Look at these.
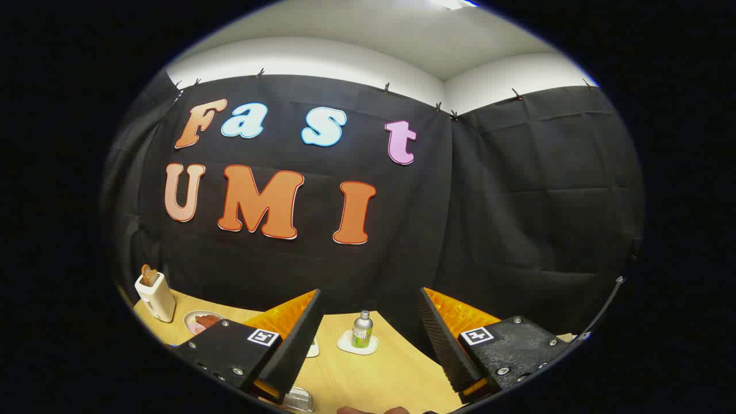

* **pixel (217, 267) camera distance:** 54.9 cm
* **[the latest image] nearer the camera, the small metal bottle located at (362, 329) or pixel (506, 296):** the small metal bottle located at (362, 329)
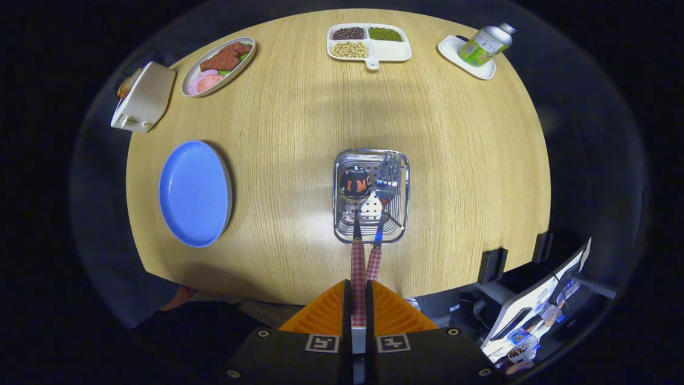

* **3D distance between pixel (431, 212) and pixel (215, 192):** 35.1 cm
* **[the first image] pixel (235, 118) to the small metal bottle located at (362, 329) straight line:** 101.3 cm
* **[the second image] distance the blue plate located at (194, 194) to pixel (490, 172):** 52.2 cm
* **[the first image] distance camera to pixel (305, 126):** 67.0 cm
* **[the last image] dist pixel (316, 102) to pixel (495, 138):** 31.1 cm
